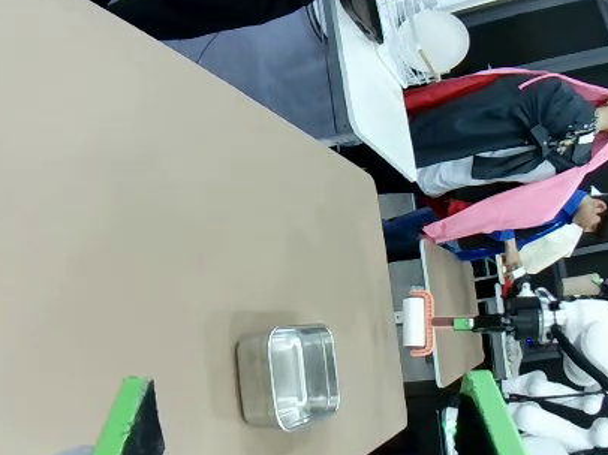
Query: Quick check: width of the pan?
A: 36 mm B: 55 mm C: 129 mm D: 84 mm
Result: C
Query: Could you figure out which of the table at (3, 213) and the pan is farther away?
A: the table B: the pan
Result: B
